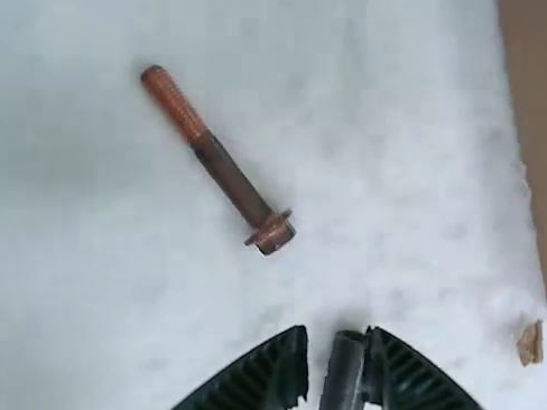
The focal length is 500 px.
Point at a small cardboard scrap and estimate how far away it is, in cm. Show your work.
Location: (529, 341)
Opposite edges: (528, 325), (530, 364)
Apparent size = √((530 - 528)² + (364 - 325)²) = 39 px
Real size ≈ 1.9 cm
Distance from the camera = focal length × real size / apparent size = 500 × 1.9 / 39 = 24.4 cm
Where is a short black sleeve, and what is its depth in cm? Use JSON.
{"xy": [345, 378], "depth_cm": 19.7}
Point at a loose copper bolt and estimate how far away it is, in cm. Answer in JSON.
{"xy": [215, 159], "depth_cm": 17.4}
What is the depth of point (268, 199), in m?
0.193
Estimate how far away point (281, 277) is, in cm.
19.8
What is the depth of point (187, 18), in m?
0.176
